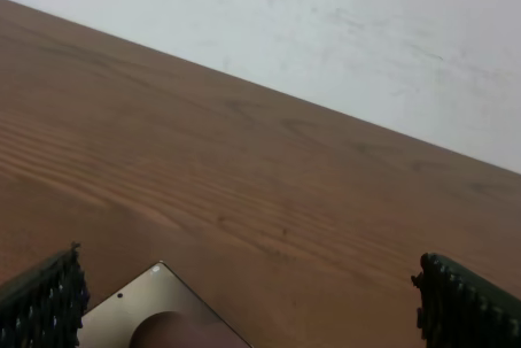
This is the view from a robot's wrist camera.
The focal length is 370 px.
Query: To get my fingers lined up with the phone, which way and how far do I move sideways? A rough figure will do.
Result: left: 0.07m
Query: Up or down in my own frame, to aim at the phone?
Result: down
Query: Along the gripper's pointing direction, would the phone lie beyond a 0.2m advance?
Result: no
